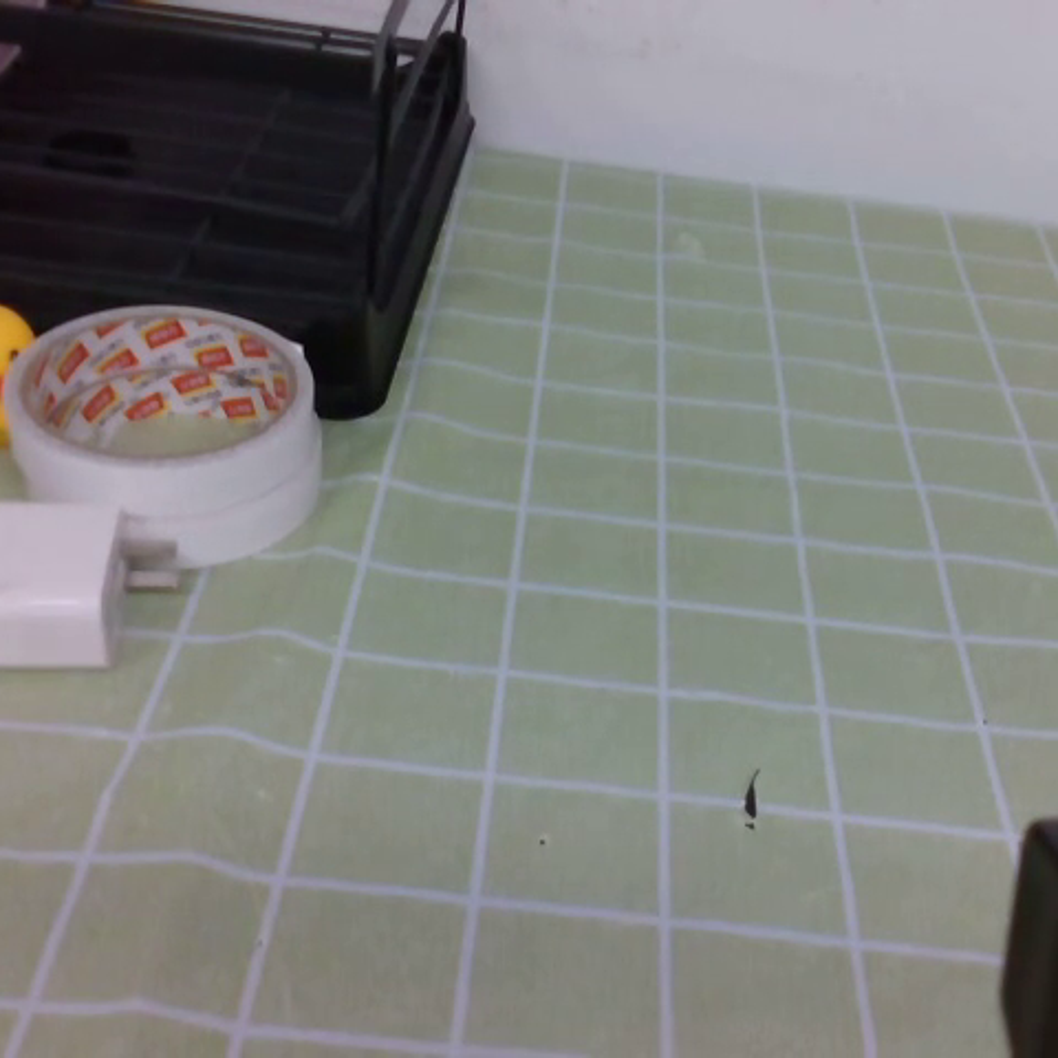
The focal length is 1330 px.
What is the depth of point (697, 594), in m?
0.439
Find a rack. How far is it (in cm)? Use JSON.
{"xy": [162, 155], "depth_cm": 58.2}
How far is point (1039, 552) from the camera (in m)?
0.482
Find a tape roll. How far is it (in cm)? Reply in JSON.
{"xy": [168, 413], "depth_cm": 46.0}
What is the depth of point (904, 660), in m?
0.432
